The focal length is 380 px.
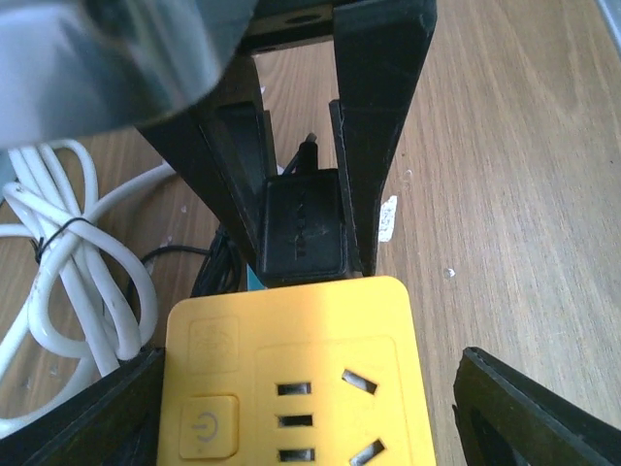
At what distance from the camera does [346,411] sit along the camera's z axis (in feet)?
0.253

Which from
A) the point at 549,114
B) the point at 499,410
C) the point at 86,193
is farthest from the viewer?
the point at 86,193

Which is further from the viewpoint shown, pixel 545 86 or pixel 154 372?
pixel 545 86

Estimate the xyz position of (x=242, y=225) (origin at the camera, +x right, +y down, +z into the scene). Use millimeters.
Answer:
(-19, -3, 108)

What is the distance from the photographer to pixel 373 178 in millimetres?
95

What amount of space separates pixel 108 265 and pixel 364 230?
0.163m

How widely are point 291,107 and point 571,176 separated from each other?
153 millimetres

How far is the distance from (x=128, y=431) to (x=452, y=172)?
17.6 centimetres

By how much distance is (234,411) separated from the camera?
3.19 inches

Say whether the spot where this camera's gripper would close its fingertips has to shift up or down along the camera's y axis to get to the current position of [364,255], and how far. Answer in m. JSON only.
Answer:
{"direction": "up", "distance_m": 0.029}

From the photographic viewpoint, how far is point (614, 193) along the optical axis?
17.5 cm

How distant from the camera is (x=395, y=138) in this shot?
0.089 metres

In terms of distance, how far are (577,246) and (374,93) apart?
14.3 centimetres

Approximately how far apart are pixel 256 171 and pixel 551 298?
13.8cm

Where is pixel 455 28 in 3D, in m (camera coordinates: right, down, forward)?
(0.089, -0.127, 0.230)

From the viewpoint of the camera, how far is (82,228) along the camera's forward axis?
18.5 cm

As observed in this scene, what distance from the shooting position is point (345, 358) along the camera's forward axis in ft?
0.267

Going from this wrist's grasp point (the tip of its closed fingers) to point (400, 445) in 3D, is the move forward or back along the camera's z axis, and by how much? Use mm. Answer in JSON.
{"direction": "back", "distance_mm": 22}

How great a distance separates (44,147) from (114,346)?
0.471ft

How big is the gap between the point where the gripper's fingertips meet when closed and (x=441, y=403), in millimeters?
88

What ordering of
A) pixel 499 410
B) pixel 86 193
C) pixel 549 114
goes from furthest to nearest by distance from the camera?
pixel 86 193 > pixel 549 114 > pixel 499 410

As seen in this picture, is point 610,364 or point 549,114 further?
point 549,114

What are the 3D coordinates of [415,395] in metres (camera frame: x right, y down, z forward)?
(0.021, 0.032, 0.076)

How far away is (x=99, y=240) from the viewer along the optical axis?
0.182m

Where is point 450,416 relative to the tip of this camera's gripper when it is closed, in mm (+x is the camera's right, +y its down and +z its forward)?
(57, 39, 58)

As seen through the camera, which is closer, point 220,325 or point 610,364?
point 220,325

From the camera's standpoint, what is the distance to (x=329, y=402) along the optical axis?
0.257 ft
